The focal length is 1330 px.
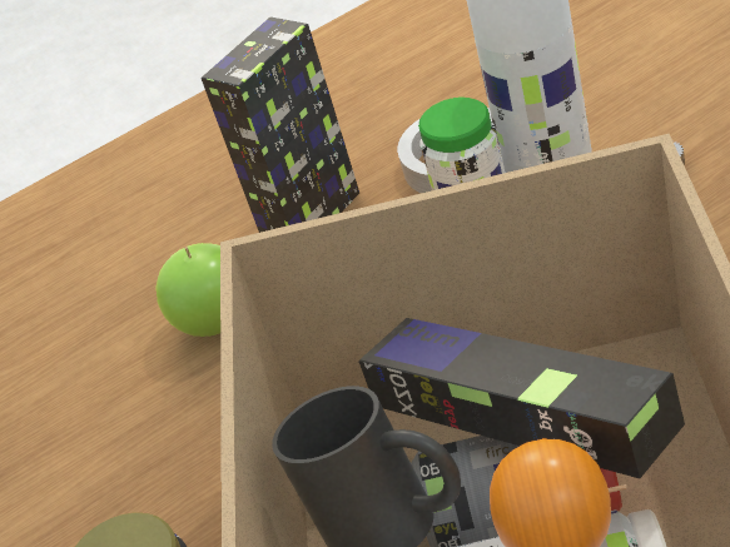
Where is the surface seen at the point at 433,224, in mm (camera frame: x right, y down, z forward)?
(45, -32, 871)

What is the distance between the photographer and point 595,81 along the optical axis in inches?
47.44

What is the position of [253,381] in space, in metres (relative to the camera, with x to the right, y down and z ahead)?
(-0.070, 0.067, 0.834)

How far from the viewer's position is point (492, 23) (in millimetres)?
985

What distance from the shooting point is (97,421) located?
102.7 centimetres

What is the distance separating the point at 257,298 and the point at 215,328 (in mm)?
150

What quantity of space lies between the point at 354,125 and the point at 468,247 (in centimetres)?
38.5

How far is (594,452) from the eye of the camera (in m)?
0.728

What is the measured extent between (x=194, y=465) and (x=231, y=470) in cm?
25.4

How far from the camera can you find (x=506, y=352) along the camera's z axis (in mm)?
791

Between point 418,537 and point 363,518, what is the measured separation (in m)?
0.040

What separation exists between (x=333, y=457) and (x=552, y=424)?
12.4cm

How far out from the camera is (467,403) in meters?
0.782

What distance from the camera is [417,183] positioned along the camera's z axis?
3.731ft

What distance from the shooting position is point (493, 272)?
2.958ft

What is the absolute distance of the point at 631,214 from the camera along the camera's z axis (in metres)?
0.880

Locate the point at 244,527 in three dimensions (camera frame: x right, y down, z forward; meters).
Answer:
(-0.064, 0.136, 0.712)
